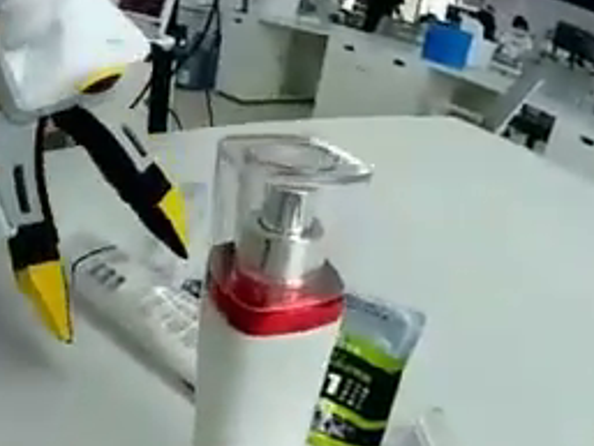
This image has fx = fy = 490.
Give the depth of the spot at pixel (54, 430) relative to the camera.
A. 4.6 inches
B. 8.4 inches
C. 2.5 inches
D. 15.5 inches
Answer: B
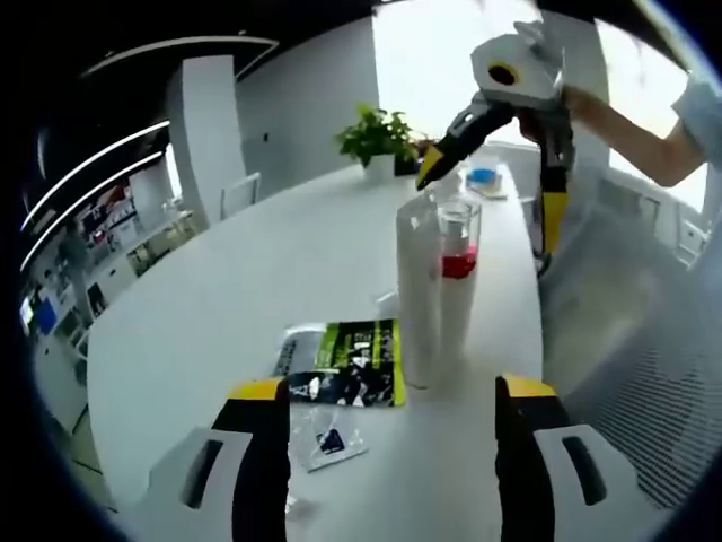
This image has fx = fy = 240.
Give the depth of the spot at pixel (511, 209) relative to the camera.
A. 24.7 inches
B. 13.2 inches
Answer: A
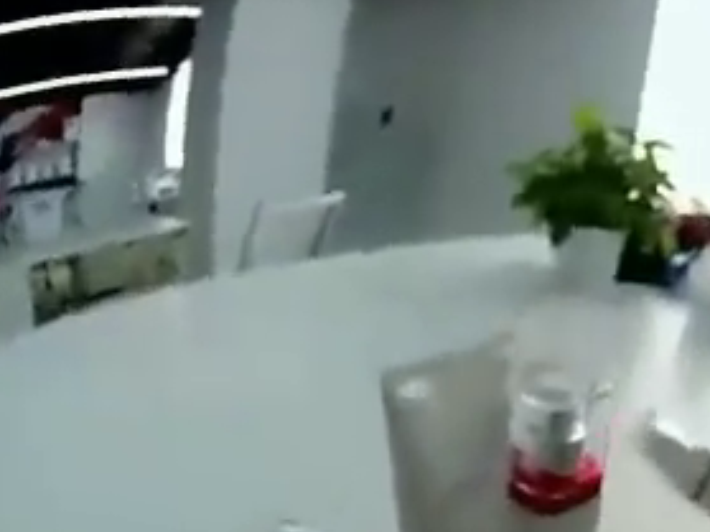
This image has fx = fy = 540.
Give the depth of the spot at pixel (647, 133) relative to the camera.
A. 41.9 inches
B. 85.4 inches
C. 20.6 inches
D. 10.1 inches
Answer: B
